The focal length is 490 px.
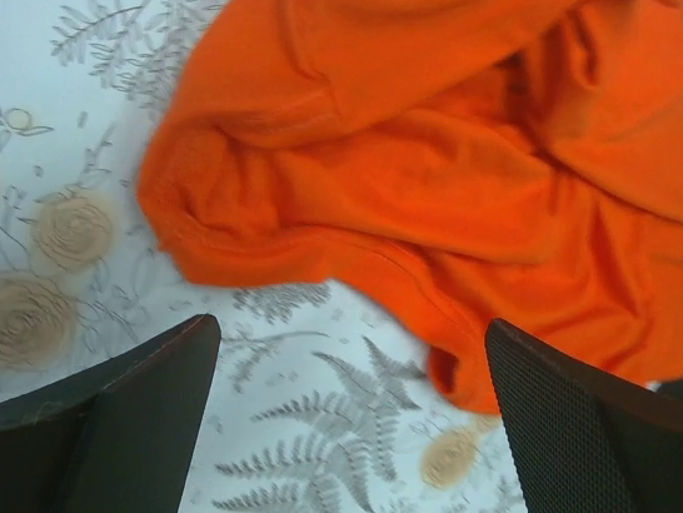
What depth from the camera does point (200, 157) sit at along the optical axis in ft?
0.626

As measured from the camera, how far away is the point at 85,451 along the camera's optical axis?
0.259ft

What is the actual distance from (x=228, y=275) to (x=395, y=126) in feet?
0.316

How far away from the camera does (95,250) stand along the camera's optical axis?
197 millimetres

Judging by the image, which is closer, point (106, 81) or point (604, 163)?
point (106, 81)

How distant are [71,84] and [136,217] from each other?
2.10 inches

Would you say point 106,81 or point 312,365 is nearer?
point 106,81

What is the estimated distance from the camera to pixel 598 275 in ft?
0.978

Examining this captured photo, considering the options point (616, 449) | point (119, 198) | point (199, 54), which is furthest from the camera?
point (119, 198)

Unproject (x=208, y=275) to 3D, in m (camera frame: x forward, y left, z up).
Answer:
(0.199, 0.054, -0.008)

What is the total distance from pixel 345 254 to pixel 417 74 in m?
0.082

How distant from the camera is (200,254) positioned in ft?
0.643

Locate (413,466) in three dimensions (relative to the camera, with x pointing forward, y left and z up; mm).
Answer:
(284, -42, -124)

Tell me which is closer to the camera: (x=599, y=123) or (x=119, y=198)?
(x=119, y=198)

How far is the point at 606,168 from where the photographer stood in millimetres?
271

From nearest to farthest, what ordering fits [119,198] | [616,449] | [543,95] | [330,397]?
[616,449] < [119,198] < [543,95] < [330,397]

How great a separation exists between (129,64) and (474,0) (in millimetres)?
139

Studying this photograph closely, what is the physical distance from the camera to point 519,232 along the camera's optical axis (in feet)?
0.825

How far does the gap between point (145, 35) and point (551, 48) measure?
0.558ft

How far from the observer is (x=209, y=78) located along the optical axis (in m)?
0.175

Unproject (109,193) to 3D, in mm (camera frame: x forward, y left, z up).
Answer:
(195, 91, 25)

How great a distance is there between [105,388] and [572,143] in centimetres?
24.0

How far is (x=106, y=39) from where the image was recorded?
0.607 feet
